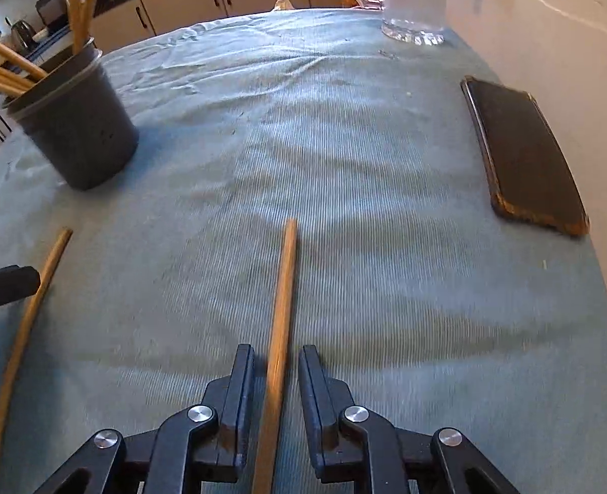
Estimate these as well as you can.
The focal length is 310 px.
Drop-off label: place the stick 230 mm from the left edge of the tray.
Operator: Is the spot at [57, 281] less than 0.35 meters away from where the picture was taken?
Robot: yep
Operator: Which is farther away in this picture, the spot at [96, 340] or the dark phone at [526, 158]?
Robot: The dark phone at [526, 158], I'd say.
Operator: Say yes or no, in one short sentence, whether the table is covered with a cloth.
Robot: Yes, the table is covered with a cloth.
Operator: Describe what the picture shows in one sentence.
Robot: A black gripper is positioned around a thin wooden stick on a blue cloth, with another stick, a dark cup holding more sticks, a phone and a clear container nearby.
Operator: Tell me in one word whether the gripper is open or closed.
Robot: Open
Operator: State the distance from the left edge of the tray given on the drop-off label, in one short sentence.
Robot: The label gives 230 mm.
